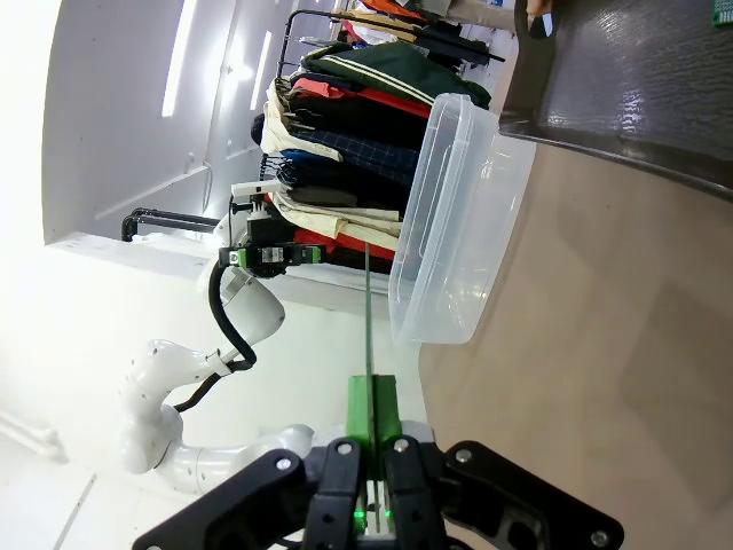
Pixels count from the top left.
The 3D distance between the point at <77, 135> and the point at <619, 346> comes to 2.47 m.
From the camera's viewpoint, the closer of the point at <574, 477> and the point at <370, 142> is the point at <574, 477>.
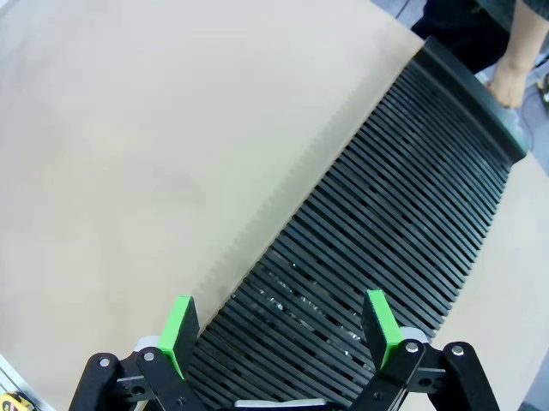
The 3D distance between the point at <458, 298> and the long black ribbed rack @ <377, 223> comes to 0.13 m.
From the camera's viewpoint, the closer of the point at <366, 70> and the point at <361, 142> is the point at <361, 142>.
